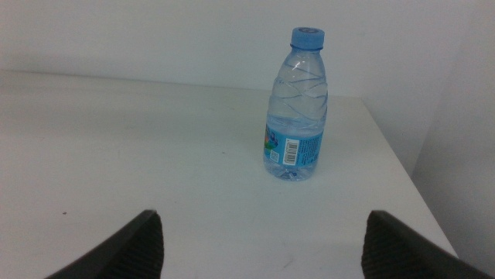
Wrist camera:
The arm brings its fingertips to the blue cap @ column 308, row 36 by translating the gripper 5.2 centimeters right, 4.6 centimeters up and 26.0 centimeters forward.
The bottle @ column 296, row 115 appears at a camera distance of 37.3 centimeters.
